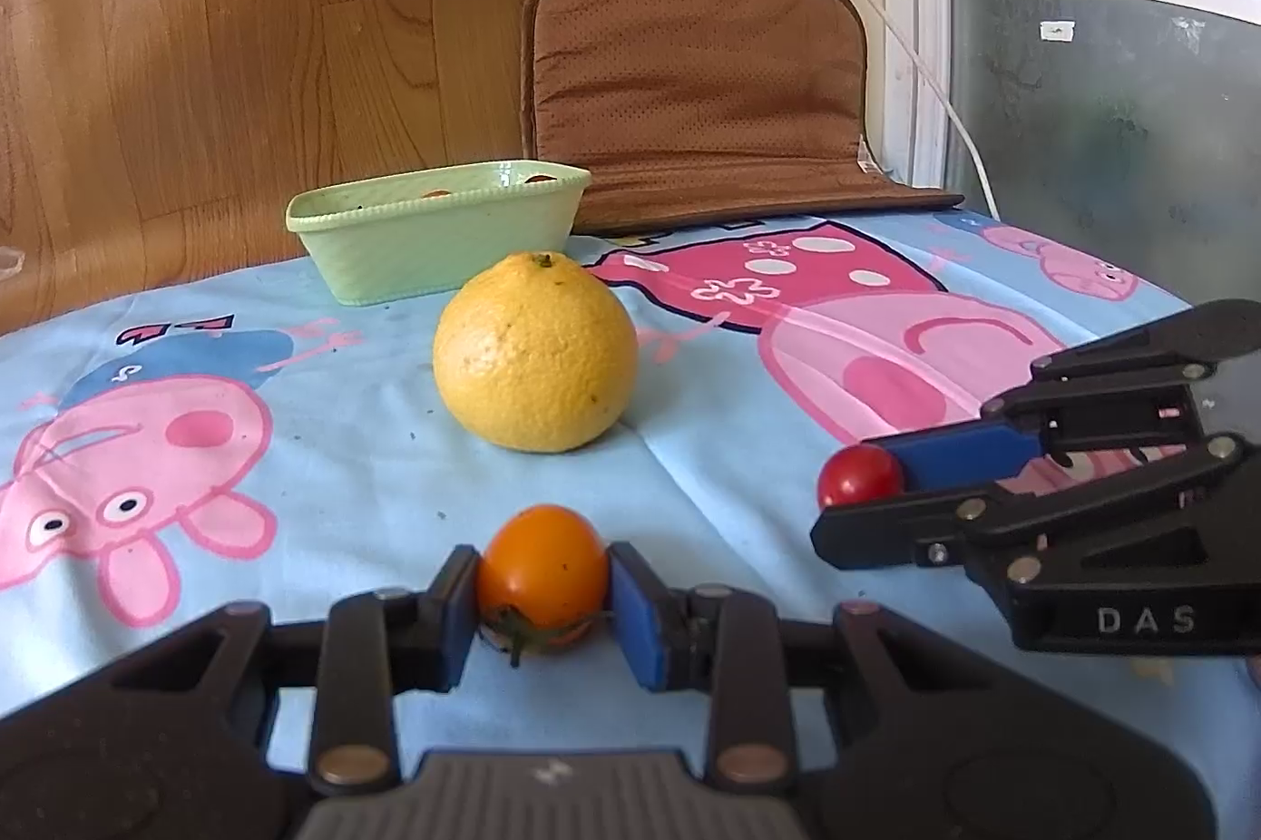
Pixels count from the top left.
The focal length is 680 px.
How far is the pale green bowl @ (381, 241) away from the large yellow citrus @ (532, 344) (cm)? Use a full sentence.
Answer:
The 3D distance between the pale green bowl @ (381, 241) and the large yellow citrus @ (532, 344) comes to 17.8 cm.
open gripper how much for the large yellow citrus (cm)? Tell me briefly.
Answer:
The large yellow citrus has a width of 6.3 cm.
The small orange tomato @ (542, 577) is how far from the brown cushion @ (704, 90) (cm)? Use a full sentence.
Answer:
The direct distance between the brown cushion @ (704, 90) and the small orange tomato @ (542, 577) works out to 55.8 cm.
